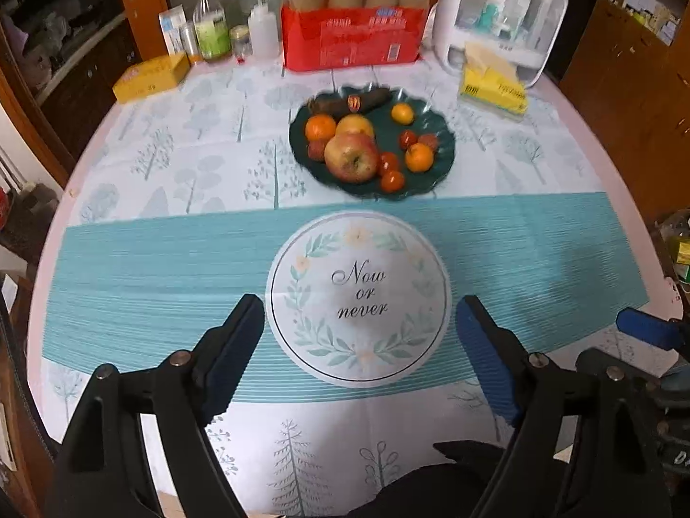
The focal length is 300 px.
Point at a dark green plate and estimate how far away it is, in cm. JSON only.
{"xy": [428, 121], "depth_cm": 43.9}
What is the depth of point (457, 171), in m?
0.408
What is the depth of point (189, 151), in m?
0.407
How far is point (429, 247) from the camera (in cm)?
34.2
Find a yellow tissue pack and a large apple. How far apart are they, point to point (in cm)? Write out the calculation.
Yellow tissue pack: at (489, 80), depth ≈ 45.6 cm
Large apple: at (351, 155), depth ≈ 33.1 cm
Offset across the image ≈ 31.3 cm
Depth offset = 45.6 - 33.1 = 12.5 cm
Straight-line distance = √(offset across the image² + depth offset²) = √(31.3² + 12.5²) = 33.7 cm
